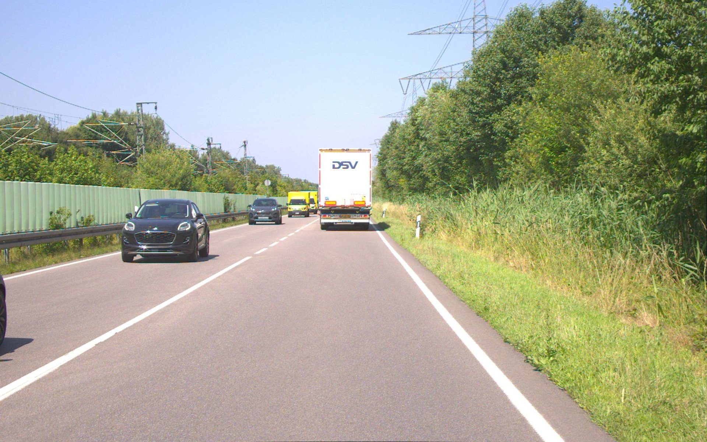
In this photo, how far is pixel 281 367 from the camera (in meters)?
11.5

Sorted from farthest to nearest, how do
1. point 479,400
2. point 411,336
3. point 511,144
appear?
point 511,144 > point 411,336 > point 479,400

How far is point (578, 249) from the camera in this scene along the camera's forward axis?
24.5 meters

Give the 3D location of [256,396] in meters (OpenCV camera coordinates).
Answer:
(-0.73, 1.39, 9.76)

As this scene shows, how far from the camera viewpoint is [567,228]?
2698 centimetres

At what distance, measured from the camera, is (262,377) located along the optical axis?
35.6ft

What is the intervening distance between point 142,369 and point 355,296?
875 centimetres

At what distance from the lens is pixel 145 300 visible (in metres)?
19.2

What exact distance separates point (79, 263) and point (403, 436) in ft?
72.5

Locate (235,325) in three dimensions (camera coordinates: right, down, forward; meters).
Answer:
(-1.41, 1.32, 15.29)

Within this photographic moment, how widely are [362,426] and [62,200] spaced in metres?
25.9

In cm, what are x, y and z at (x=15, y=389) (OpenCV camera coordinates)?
(-267, 136, 1004)

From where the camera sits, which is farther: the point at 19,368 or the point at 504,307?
the point at 504,307

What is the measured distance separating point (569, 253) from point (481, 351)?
39.8ft

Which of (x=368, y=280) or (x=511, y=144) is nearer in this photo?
(x=368, y=280)

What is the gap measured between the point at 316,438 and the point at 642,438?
6.75 ft

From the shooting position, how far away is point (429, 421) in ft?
28.6

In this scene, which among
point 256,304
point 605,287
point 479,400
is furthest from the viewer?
point 605,287

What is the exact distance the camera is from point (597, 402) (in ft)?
30.1

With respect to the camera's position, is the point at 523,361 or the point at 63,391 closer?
the point at 63,391

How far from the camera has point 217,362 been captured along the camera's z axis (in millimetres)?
11779

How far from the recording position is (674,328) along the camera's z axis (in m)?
14.5

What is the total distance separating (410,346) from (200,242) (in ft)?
60.1
